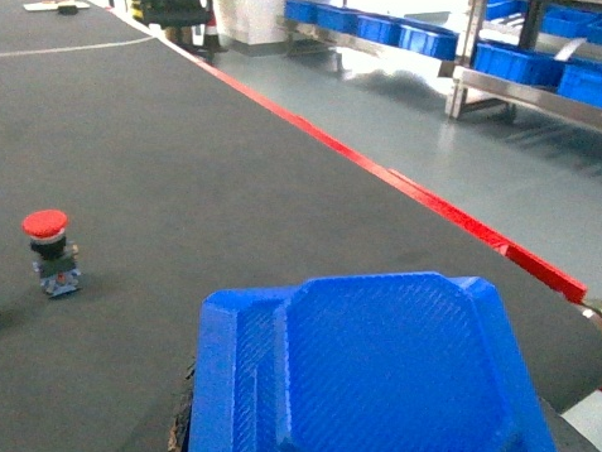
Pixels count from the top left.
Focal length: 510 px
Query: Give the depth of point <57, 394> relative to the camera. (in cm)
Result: About 38.2 centimeters from the camera.
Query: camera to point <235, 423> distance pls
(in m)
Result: It's 0.065 meters away.
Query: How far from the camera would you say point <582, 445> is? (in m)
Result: 0.070 meters or so.
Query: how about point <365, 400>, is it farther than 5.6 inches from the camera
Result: no
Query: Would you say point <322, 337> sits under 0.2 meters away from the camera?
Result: yes
